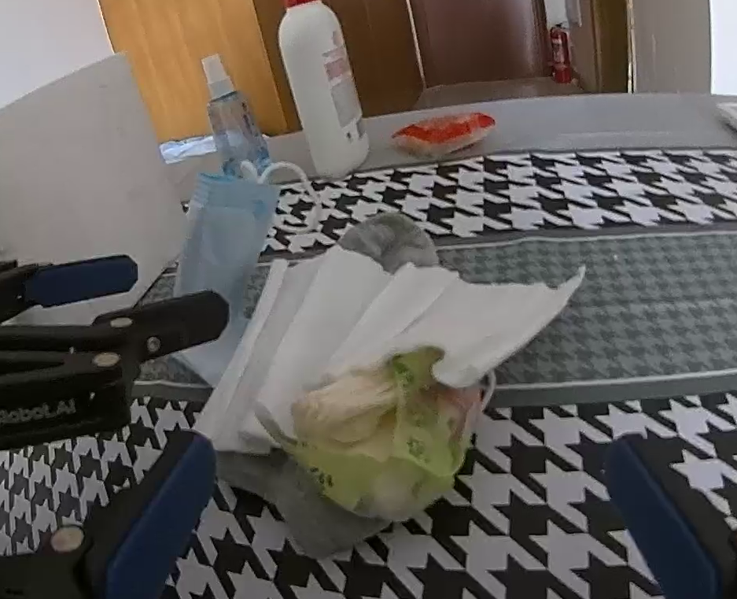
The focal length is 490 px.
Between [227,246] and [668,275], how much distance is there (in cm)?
21.3

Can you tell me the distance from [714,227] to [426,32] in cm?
375.1

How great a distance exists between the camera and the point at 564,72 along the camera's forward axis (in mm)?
3072

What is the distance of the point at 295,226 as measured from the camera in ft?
1.11

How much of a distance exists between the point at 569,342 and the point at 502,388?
3.7 cm

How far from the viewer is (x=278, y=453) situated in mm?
162

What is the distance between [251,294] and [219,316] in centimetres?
10.8

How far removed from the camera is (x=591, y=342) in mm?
185

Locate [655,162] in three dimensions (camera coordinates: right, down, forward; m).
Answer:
(0.209, -0.101, 0.298)

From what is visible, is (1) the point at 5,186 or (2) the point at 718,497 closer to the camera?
(2) the point at 718,497

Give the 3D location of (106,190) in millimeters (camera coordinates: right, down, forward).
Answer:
(-175, -71, 281)

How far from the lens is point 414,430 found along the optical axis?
0.13 metres

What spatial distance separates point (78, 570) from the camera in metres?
0.06

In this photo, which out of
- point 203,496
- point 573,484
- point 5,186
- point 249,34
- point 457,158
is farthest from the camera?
point 249,34

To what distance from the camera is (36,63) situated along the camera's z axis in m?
1.08

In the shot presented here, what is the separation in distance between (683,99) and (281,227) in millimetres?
430

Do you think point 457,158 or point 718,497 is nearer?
point 718,497

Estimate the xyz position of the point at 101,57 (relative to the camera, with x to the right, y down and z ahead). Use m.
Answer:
(-0.951, -0.830, 1.340)

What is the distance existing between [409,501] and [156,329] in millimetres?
94

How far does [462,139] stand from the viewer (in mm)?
363

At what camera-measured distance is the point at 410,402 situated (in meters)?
0.13

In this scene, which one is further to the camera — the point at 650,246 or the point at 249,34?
the point at 249,34

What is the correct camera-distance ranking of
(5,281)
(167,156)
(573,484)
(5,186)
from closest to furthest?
(573,484) → (5,281) → (5,186) → (167,156)
